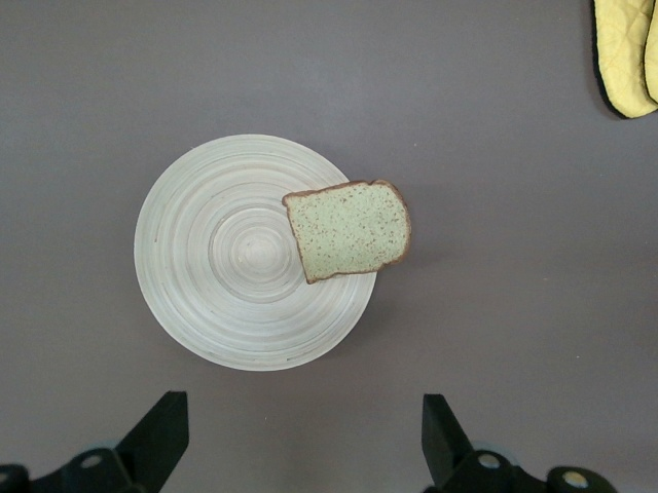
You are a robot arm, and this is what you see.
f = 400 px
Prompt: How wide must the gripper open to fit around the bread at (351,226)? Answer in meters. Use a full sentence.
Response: For the bread at (351,226), the width is 0.139 m.

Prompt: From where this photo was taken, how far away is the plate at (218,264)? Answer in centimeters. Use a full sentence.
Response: The plate at (218,264) is at a depth of 52.2 cm.

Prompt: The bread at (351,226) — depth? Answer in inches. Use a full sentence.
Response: Measured from the camera, the bread at (351,226) is 18.6 in away.

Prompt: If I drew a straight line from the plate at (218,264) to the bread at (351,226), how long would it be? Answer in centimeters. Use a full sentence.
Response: The segment joining the plate at (218,264) and the bread at (351,226) has a length of 18.4 cm.

